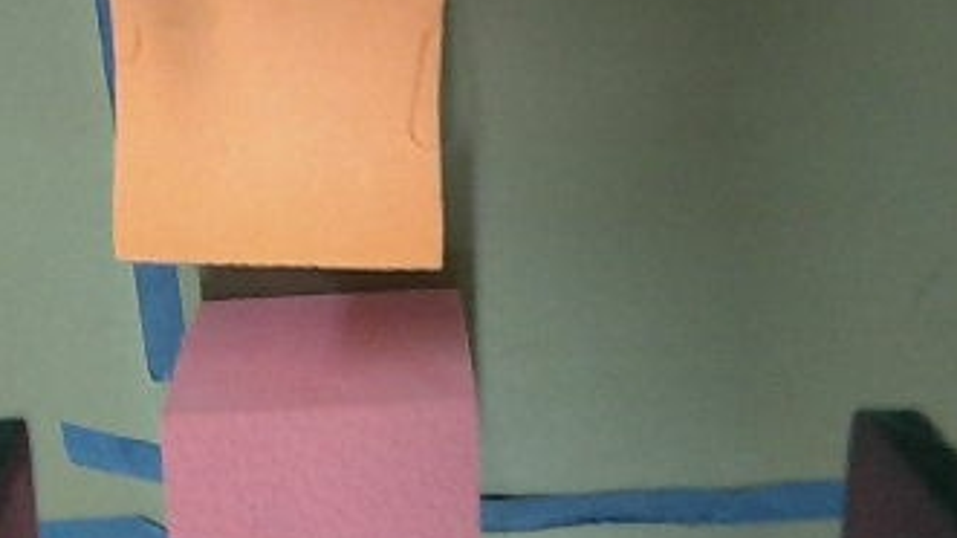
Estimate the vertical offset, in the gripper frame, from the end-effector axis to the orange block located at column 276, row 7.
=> up by 4.1 cm
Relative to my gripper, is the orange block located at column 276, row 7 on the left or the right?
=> left
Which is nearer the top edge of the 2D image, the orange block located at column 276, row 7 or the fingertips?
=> the orange block located at column 276, row 7
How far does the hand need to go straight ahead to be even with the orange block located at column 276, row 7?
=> 8.0 cm
